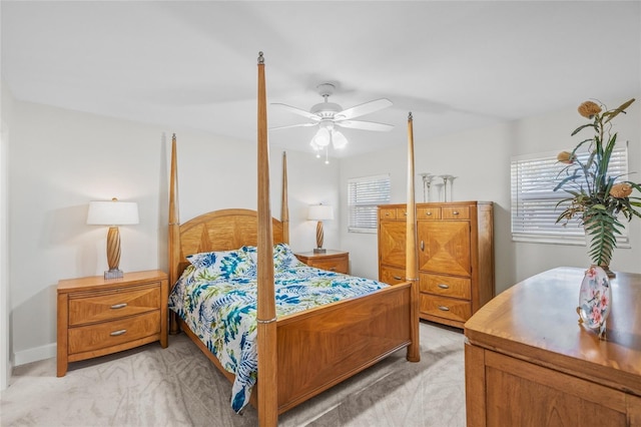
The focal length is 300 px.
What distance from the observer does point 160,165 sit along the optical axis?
355cm

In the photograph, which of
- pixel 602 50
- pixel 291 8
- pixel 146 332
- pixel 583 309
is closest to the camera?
pixel 583 309

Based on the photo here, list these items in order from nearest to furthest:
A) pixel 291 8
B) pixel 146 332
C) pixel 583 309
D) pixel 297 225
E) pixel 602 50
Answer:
pixel 583 309, pixel 291 8, pixel 602 50, pixel 146 332, pixel 297 225

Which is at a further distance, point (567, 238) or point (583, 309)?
point (567, 238)

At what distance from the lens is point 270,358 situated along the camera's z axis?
1.76 meters

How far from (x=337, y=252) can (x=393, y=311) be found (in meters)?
2.26

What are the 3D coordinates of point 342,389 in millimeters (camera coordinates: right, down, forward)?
(166, 1356, 2312)

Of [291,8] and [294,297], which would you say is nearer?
[291,8]

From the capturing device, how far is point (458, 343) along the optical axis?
123 inches

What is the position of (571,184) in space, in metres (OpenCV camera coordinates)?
(2.67, -0.30, 3.19)

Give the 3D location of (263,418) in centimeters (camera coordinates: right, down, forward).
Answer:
(-33, 119, 175)

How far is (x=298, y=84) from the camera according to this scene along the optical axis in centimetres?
242

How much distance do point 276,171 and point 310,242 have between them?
1.28 m

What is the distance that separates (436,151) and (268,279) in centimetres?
335

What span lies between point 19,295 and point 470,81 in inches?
173

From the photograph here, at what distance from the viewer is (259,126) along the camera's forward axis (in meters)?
1.75

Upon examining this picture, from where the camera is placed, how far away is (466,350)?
0.94 meters

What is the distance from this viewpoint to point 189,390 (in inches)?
90.7

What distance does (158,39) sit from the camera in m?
1.84

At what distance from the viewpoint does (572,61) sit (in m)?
2.15

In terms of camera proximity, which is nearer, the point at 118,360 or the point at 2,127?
the point at 2,127

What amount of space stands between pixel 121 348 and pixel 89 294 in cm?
58

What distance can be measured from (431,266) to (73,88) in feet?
13.1
